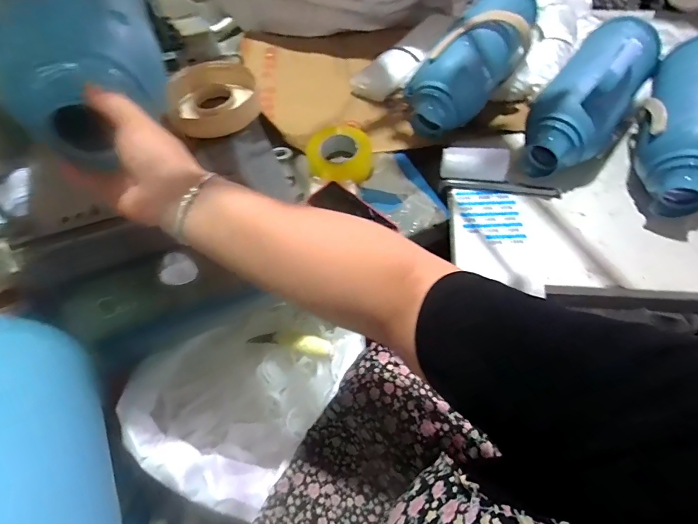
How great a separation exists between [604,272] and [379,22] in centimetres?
95.5

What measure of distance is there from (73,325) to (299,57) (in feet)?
2.63

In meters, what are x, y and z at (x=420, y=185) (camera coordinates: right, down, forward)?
(0.143, -0.151, 0.775)

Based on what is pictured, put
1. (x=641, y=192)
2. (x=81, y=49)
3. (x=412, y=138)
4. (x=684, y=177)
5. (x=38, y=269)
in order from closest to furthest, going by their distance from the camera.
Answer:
(x=81, y=49) → (x=38, y=269) → (x=684, y=177) → (x=641, y=192) → (x=412, y=138)

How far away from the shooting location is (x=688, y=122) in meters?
0.64

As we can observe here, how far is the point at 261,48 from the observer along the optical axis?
3.582 feet

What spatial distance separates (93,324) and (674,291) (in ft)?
2.80

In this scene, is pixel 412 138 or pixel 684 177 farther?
pixel 412 138

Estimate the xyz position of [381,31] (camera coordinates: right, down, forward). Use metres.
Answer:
(0.101, -0.693, 1.185)

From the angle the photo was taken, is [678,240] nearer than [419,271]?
No

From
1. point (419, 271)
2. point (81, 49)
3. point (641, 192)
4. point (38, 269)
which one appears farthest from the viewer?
point (641, 192)

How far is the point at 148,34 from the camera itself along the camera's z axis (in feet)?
1.38

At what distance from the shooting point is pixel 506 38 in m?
0.74

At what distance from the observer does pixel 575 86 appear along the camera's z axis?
2.198ft

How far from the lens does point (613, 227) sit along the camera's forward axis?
64.5 centimetres

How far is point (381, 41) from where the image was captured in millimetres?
1204

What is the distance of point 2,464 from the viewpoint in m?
0.22

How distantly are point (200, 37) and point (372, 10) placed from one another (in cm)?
48.7

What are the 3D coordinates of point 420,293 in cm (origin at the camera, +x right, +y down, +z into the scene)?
(5.4, 2.3, 29.1)

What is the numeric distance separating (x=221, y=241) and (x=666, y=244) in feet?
2.25

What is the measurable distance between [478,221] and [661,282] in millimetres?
296

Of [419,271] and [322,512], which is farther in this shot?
[322,512]

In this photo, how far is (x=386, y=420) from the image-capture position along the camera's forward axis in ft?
1.62
